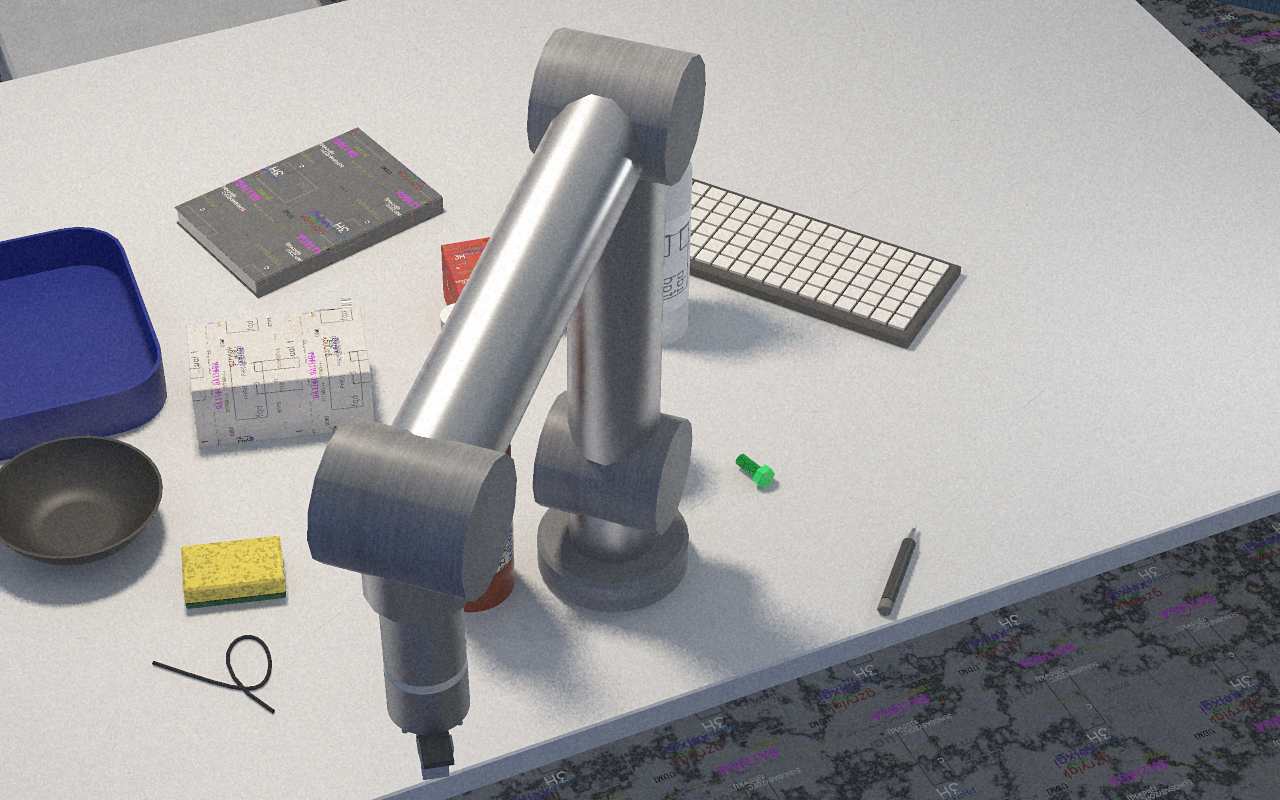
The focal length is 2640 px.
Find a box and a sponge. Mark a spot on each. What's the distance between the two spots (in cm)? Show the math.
Box: pixel (278, 376), depth: about 238.8 cm
Sponge: pixel (233, 572), depth: about 226.6 cm
Gap in the image plane: about 17.1 cm
Depth gap = 238.8 - 226.6 = 12.2 cm
Straight-line distance = sqrt(gap in the image plane^2 + depth gap^2) = sqrt(17.1^2 + 12.2^2) = 21.0 cm
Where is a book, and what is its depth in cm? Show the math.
Location: (308, 211)
Opposite edges: (211, 254), (408, 169)
Size in the image = sqrt((408 - 211)^2 + (254 - 169)^2) = 215 px
Physical size: about 22.6 cm
Distance = focal length * physical size / size in the image = 2640 * 22.6 / 215 = 277.5 cm
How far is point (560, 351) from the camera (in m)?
2.52
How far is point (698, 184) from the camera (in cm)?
269.7
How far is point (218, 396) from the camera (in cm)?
238.2
